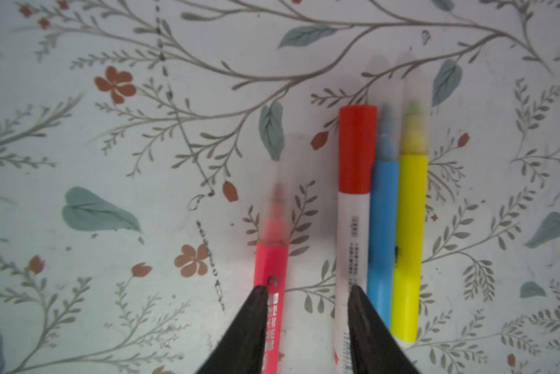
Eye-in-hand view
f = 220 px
Query: If the gripper ignored the item closer to the image's top edge, which of the pink pen at pixel 272,246 or the blue pen at pixel 384,180 would it pick?
A) the blue pen
B) the pink pen
Result: B
Query: Sweeping a ruler's edge bottom-to-top across the picture, which object does it meet first, the red cap at pixel 356,117 or the pink pen at pixel 272,246?
A) the red cap
B) the pink pen
Result: B
Query: If someone named the wrong side of the pink pen at pixel 272,246 for the yellow pen at pixel 406,237 from the camera's view, which side would the error say: left or right?
A) left
B) right
Result: A
Query: Suppose someone mistakenly exchanged the positions of the pink pen at pixel 272,246 and the blue pen at pixel 384,180. Would the blue pen at pixel 384,180 end up on the right or left of the pink pen at pixel 272,246 from this camera's view?
A) right
B) left
Result: B
